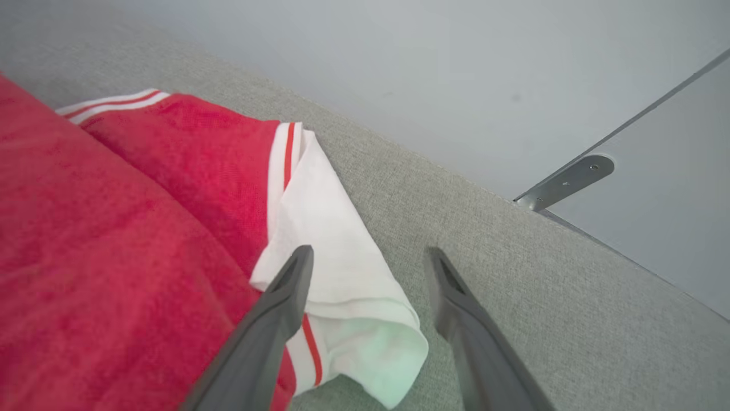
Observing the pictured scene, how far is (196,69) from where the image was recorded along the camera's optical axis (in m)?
0.224

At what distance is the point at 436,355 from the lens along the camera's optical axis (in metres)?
0.155

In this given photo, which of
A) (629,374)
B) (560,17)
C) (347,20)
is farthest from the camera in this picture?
(347,20)

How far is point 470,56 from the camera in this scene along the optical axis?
0.960 ft

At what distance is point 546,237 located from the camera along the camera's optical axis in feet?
0.662

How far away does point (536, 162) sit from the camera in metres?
0.368

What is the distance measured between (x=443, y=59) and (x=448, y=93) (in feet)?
0.141

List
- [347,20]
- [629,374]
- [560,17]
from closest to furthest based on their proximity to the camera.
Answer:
[629,374], [560,17], [347,20]

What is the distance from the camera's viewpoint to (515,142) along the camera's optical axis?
35.8 cm

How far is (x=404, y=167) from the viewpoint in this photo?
21.6 centimetres

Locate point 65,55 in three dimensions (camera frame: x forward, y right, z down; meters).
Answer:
(0.205, -0.229, -0.114)

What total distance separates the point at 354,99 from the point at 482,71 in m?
0.167

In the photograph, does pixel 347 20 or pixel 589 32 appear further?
pixel 347 20

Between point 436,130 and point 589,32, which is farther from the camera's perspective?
point 436,130

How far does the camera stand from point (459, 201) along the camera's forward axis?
0.213 m

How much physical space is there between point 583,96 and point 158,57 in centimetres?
39.5

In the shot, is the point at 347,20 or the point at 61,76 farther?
the point at 347,20

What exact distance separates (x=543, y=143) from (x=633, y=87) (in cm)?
10.1

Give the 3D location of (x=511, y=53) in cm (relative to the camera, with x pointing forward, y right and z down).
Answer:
(27.5, 14.7, -14.9)

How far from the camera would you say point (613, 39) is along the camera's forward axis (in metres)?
0.234

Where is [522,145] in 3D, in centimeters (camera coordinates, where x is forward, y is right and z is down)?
(35.7, 20.4, -7.4)

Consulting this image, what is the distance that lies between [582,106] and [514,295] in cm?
24.1

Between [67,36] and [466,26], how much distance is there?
0.346 meters
